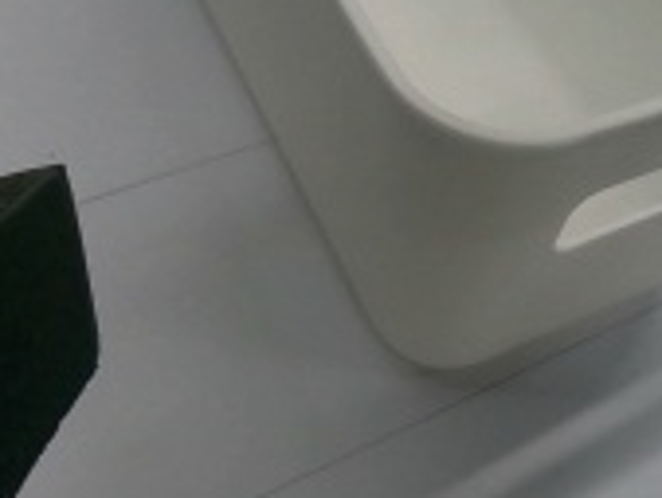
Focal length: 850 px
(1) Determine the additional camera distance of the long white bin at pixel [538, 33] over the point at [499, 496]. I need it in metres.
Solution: About 0.068 m.
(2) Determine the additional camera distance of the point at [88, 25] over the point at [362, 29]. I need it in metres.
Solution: About 0.136 m.
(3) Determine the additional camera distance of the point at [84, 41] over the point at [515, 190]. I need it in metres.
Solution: About 0.135 m.
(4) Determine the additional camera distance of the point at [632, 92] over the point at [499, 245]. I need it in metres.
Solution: About 0.074 m.
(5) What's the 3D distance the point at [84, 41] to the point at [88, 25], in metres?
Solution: About 0.007 m.
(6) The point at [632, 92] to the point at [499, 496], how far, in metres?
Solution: About 0.112 m.
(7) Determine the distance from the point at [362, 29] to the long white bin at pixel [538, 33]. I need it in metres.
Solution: About 0.139 m.
